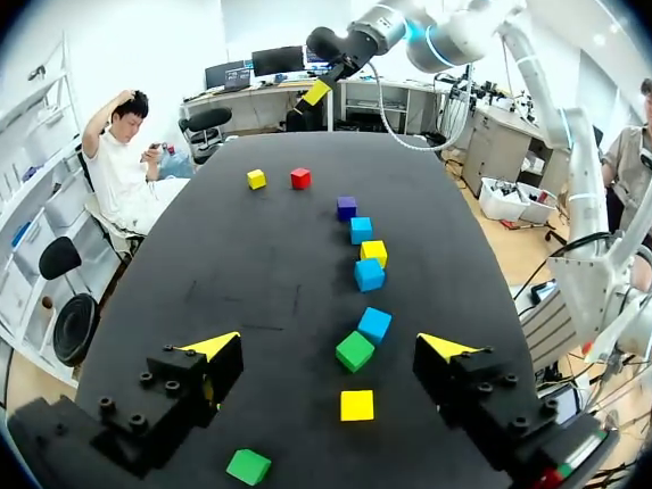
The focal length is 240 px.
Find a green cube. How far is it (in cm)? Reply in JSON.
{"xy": [355, 349], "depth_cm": 23.2}
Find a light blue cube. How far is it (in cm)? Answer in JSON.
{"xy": [373, 326], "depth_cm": 24.9}
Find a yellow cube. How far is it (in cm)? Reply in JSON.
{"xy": [357, 404], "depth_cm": 19.2}
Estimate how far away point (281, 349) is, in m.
0.261
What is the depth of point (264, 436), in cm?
18.8
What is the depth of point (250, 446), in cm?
17.8
